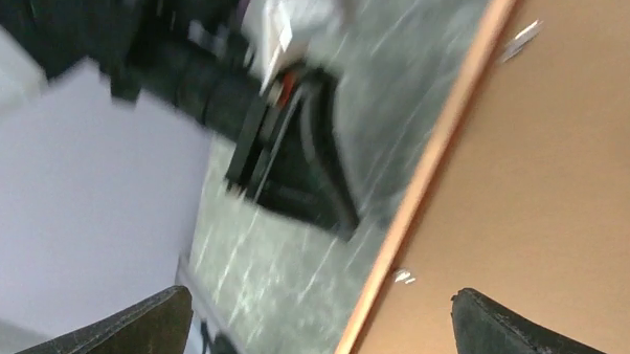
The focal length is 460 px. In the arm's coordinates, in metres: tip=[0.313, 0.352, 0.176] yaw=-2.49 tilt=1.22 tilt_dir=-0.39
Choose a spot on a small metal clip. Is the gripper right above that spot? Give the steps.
Small metal clip: at (529, 32)
Spot straight below the gripper: (576, 287)
Gap right in the image ≈ -0.015 m
Gap up in the image ≈ 0.147 m
Image right, in the arm's axes = (cos(yaw), sin(yaw)) = (cos(-2.49), sin(-2.49)) = (-0.795, -0.606)
Image up, in the arm's axes = (-sin(yaw), cos(yaw)) = (0.606, -0.795)
Move = gap right × image right + gap up × image up = -0.015 × (-0.795, -0.606) + 0.147 × (0.606, -0.795) = (0.101, -0.108) m
Goal = tip + move = (0.313, 0.352) + (0.101, -0.108) = (0.414, 0.244) m
Distance to move = √(0.101² + (-0.108)²) = 0.148 m
Lined up (within 0.02 m)? 0.148 ≥ 0.02, so no
